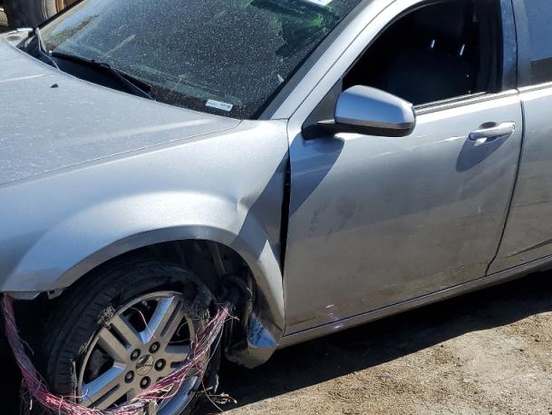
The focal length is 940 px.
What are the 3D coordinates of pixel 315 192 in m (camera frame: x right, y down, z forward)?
(0.13, -0.05, 3.25)

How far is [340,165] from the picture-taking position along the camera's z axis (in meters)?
3.31

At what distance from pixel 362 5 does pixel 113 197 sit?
128 cm

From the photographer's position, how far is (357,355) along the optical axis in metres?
4.02

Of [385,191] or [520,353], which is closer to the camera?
[385,191]

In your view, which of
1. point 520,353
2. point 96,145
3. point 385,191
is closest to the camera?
point 96,145

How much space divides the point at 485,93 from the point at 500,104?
0.07 m

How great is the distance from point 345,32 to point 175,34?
69 centimetres

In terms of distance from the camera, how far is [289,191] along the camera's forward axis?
3189mm

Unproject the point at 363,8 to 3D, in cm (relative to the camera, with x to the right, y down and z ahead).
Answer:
(32, -73, 349)

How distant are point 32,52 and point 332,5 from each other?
131 centimetres

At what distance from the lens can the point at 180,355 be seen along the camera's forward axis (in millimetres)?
3140

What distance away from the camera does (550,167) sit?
13.3 feet

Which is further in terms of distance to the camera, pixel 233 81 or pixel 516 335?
pixel 516 335

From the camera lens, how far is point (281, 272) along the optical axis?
325 centimetres

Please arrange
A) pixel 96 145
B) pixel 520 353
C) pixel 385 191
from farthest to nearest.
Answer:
pixel 520 353 → pixel 385 191 → pixel 96 145

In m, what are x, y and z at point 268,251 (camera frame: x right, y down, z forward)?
(-0.03, 0.15, 3.18)

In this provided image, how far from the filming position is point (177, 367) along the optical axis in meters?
3.15

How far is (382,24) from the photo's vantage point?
3.49 m

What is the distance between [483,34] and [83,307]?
208cm

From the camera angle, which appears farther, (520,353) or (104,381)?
(520,353)

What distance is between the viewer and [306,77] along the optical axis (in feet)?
10.9

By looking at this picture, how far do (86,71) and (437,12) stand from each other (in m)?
1.42
